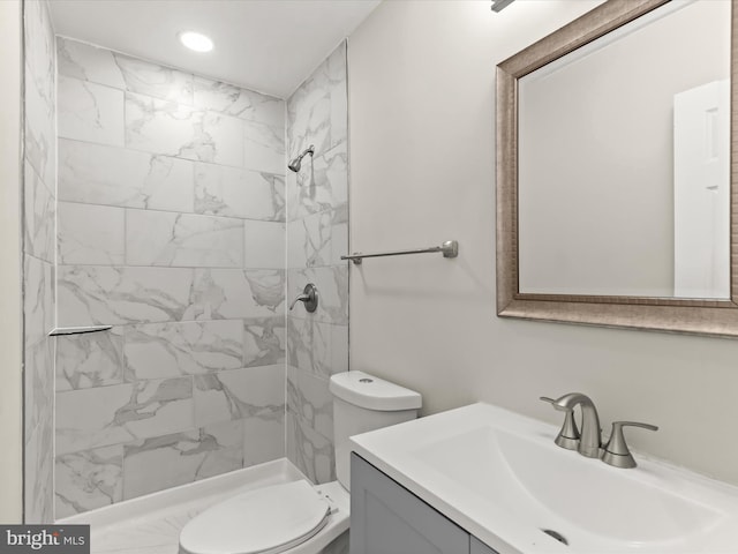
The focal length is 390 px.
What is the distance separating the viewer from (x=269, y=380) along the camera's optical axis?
2.33m

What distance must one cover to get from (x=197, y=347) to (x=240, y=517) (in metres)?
1.03

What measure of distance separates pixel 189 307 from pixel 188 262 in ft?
0.79

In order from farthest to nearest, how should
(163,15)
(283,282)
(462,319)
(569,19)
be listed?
1. (283,282)
2. (163,15)
3. (462,319)
4. (569,19)

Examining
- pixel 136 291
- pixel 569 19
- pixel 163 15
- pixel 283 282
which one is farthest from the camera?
pixel 283 282

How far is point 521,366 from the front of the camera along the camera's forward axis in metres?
1.05

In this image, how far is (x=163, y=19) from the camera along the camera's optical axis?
169cm

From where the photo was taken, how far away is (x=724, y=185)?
0.71m

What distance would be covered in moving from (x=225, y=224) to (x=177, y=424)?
1.09 metres

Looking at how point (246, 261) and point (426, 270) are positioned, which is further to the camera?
point (246, 261)

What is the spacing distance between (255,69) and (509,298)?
1.82m

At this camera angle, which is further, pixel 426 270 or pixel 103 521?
pixel 103 521

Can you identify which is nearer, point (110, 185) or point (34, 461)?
point (34, 461)

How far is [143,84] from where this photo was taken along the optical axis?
2.00 m

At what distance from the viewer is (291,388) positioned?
233cm

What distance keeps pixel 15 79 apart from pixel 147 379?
1.42 meters

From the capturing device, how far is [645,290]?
810mm

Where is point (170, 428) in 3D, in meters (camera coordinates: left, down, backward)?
(1.04, 0.79, -2.05)

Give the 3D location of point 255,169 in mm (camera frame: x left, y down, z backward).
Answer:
(667, -634, -2312)

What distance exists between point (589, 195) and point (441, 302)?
0.54 meters

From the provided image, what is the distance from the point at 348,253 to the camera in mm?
1812

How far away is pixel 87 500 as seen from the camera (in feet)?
6.08

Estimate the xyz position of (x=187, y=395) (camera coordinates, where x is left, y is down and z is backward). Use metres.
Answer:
(0.97, 0.63, -2.09)
